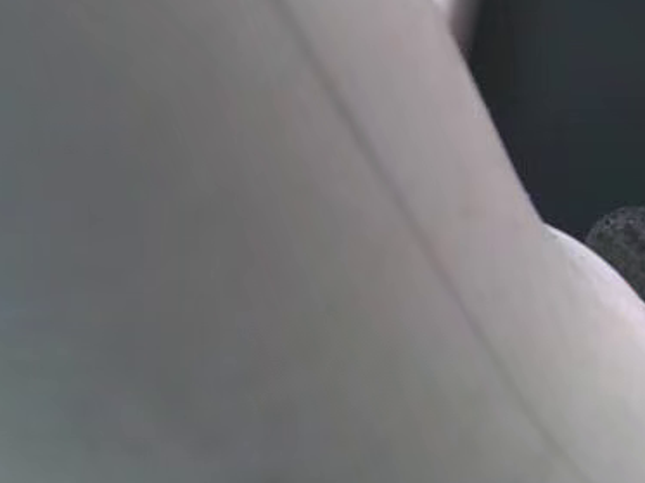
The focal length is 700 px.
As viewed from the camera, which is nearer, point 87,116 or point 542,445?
point 87,116

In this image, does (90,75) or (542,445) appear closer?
(90,75)

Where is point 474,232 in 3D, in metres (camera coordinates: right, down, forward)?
(0.011, -0.001, 0.051)

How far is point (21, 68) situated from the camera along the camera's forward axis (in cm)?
3.8

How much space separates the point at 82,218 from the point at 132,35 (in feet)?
0.04

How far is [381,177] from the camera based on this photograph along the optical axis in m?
0.05

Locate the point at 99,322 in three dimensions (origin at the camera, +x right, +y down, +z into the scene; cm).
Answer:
(-1.4, 0.5, 4.7)

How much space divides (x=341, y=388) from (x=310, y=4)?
0.03 m

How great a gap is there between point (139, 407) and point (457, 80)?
3.4cm

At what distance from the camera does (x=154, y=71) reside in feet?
0.14

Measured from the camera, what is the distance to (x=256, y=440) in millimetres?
58

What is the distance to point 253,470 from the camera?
0.195ft

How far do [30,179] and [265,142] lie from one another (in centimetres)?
1.4

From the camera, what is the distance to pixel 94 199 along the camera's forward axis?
0.140 ft

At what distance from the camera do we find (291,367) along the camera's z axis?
2.22 inches

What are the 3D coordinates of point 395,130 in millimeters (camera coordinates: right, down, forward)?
(5, -7, 46)

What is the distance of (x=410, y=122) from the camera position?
0.154 ft

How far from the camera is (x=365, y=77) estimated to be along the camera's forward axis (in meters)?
0.04
